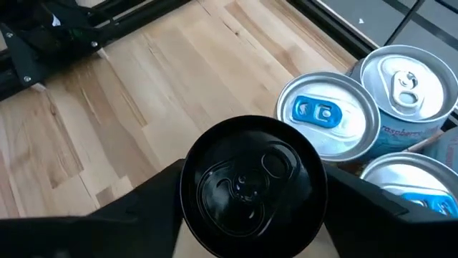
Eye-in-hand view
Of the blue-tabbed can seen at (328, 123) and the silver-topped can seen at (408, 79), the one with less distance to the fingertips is the blue-tabbed can.
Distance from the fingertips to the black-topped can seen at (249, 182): 22 millimeters.
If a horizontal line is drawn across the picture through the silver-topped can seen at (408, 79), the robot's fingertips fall below it.
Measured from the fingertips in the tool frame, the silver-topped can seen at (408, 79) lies 94 millimeters right, 35 millimeters up and 43 millimeters forward.
